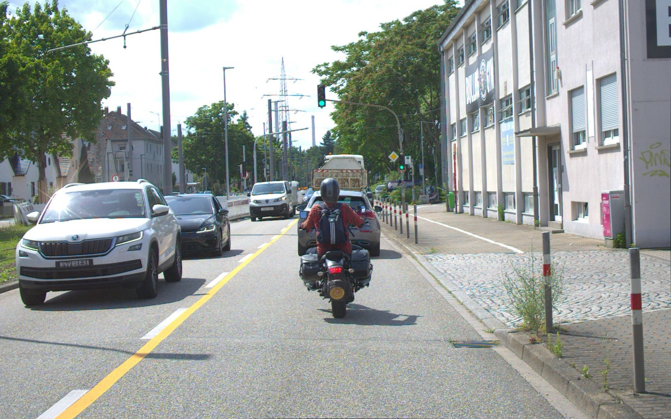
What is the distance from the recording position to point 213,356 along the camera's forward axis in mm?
11004

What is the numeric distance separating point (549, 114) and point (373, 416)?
26.1m

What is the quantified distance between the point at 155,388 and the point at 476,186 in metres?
45.0

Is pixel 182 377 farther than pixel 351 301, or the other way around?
pixel 351 301

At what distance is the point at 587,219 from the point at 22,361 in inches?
826

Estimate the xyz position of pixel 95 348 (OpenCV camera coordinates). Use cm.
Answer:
(-228, 137, 1150)

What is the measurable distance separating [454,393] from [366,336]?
3547mm

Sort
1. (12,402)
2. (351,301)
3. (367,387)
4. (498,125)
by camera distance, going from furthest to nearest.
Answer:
(498,125) > (351,301) > (367,387) > (12,402)

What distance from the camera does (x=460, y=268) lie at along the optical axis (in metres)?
21.8

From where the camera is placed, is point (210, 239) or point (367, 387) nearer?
point (367, 387)

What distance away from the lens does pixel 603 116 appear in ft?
88.6

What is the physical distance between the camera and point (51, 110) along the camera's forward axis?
60.7m

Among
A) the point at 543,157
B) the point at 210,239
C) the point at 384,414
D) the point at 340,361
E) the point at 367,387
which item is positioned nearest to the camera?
the point at 384,414

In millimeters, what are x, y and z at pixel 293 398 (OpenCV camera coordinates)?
(-290, 1407, 8764)

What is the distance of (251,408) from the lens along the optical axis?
8.35 meters

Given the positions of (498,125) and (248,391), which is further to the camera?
(498,125)

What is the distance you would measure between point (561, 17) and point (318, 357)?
23.8 metres

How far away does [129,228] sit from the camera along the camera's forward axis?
16.7m

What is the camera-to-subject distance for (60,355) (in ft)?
36.5

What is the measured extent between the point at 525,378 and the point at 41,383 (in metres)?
3.93

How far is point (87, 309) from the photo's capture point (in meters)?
15.7

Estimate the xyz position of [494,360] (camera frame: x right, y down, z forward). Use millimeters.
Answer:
(1468, 1408, 10910)

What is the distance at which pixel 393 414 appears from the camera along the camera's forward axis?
8.20 m
